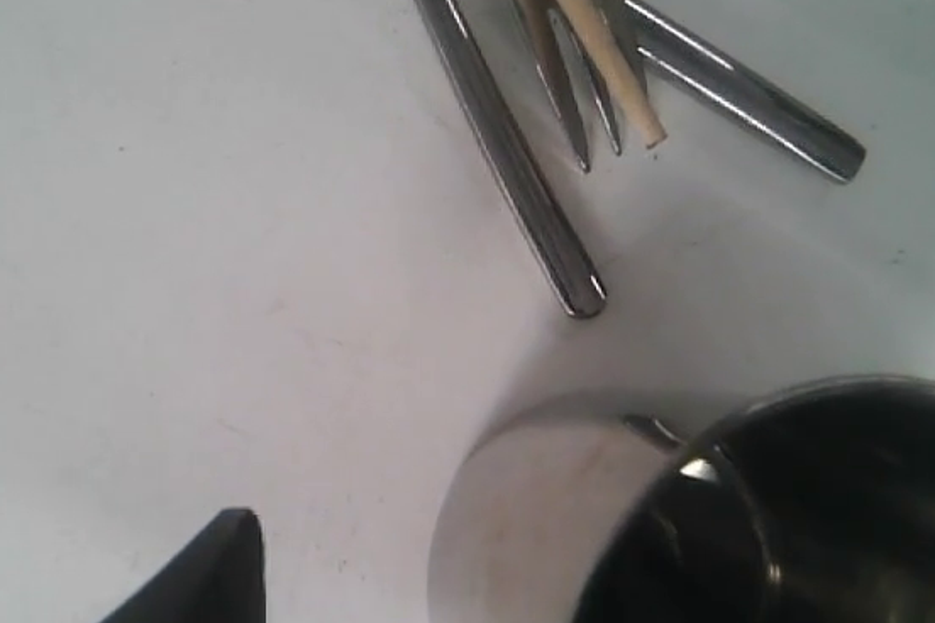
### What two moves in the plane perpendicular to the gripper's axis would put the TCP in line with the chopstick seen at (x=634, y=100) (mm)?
right 41mm, up 60mm

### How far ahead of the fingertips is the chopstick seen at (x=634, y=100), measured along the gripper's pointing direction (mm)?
about 66mm

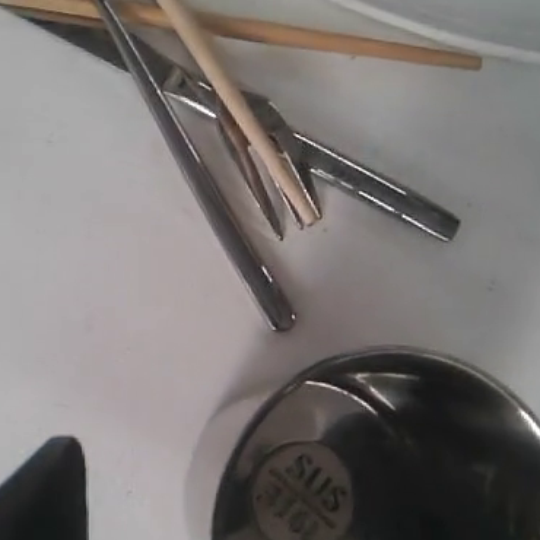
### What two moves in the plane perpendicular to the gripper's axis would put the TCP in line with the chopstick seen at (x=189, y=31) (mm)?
left 12mm, up 71mm

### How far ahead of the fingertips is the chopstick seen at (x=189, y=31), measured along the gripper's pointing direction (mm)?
about 150mm

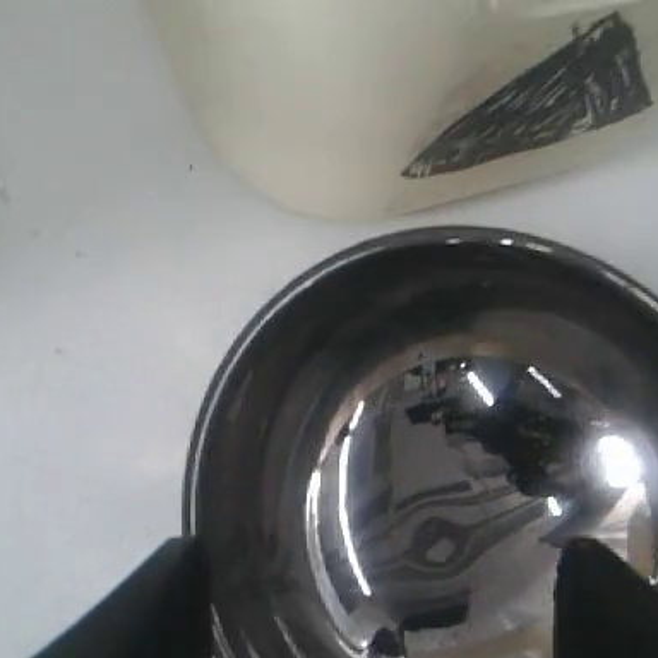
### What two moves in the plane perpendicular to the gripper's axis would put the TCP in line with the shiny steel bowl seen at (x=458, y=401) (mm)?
right 16mm, up 3mm

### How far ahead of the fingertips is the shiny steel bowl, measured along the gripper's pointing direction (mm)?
about 65mm

